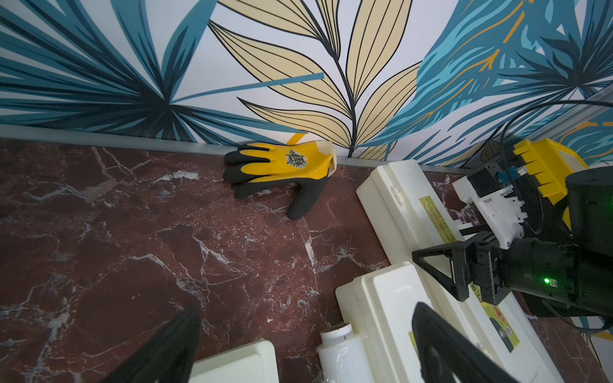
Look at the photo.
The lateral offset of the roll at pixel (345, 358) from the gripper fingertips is 4 cm to the right.
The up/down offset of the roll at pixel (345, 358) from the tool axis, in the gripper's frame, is 17 cm down.
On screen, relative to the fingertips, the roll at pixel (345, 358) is lower.
